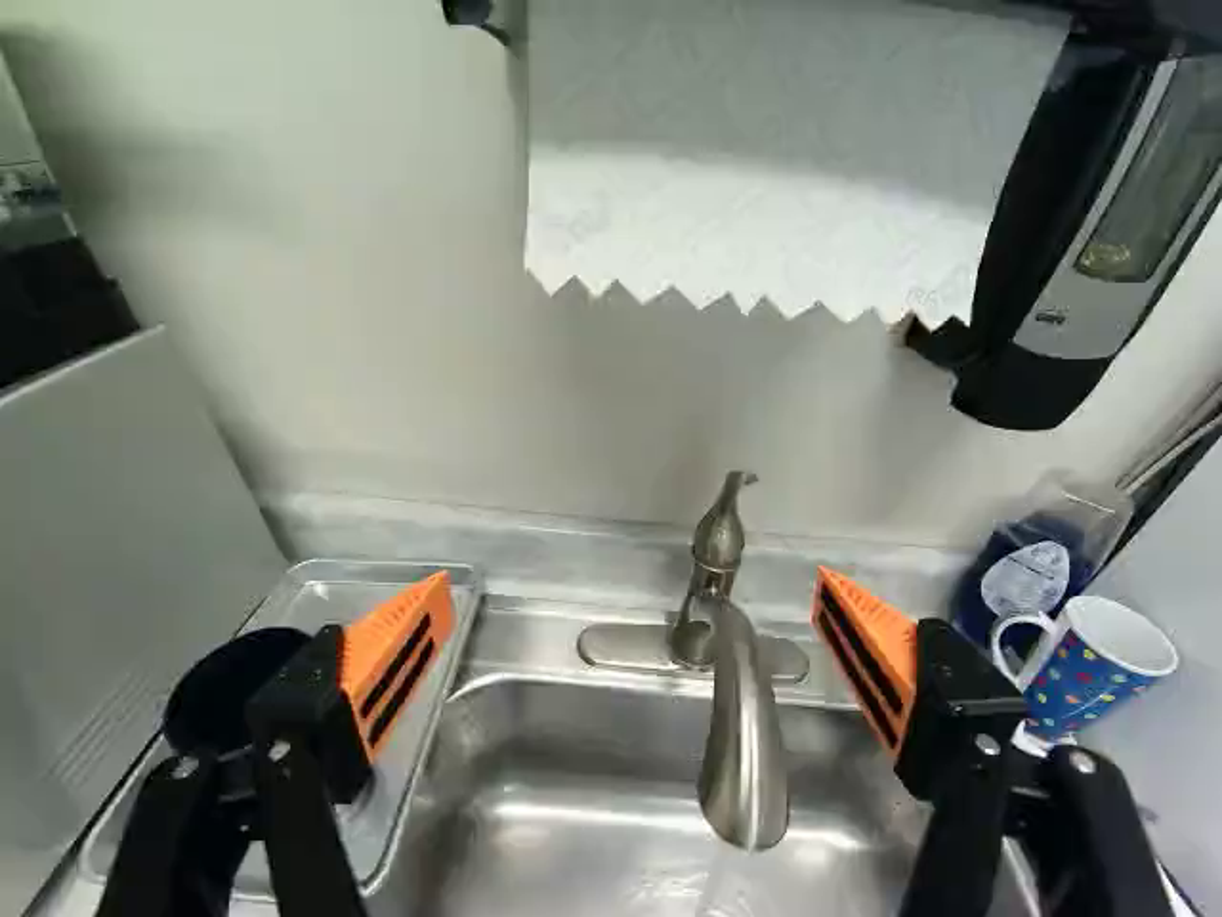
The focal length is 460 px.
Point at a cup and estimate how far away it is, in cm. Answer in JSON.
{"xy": [1096, 658], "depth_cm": 39.1}
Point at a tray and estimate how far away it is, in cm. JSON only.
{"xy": [319, 593], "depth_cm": 54.9}
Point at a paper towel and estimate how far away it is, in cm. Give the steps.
Pixel: (795, 153)
Opposite edges: (530, 137), (1006, 169)
Size in the image = √((1006 − 530)² + (169 − 137)²) = 477 px
Physical size ≈ 19.1 cm
Distance from the camera = focal length × physical size / size in the image = 460 × 19.1 / 477 = 18.4 cm
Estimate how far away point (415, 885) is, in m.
0.418
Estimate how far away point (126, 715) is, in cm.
35.6
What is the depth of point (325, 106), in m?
0.329
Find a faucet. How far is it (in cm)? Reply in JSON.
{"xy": [745, 778], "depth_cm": 24.7}
